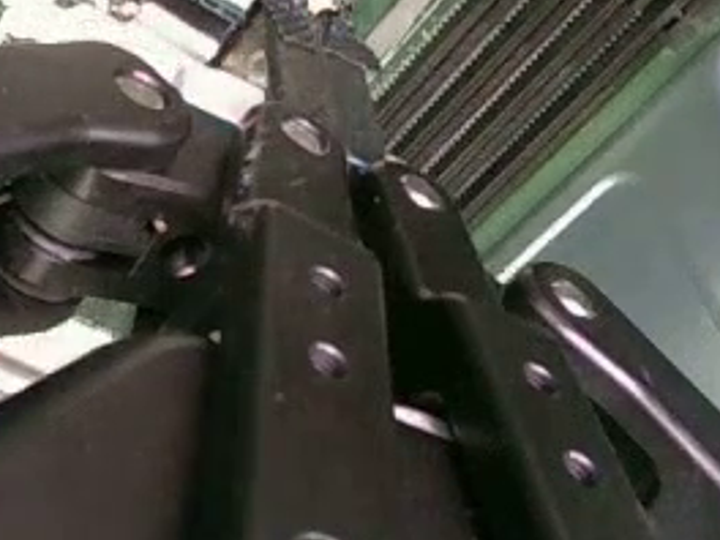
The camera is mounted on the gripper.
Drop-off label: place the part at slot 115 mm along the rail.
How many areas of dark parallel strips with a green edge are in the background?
There is one such area, at the upper right.

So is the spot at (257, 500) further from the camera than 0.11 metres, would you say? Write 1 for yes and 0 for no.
0

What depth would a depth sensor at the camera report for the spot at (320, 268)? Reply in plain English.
I'd say 0.095 metres.

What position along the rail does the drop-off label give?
The label gives 115 mm along the rail.

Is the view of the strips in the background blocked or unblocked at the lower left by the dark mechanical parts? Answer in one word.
Blocked

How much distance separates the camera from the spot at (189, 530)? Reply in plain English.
I'd estimate 0.071 metres.

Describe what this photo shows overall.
Dark, angular mechanical parts with round metal fasteners and holes fill most of the view, and they look like parts of a gripper seen up close. Behind them is a set of dark parallel strips edged in green, next to a plain grey-green surface. There are also bright, washed-out patches toward the upper left.

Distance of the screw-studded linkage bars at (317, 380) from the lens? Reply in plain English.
Close to 0.081 metres.

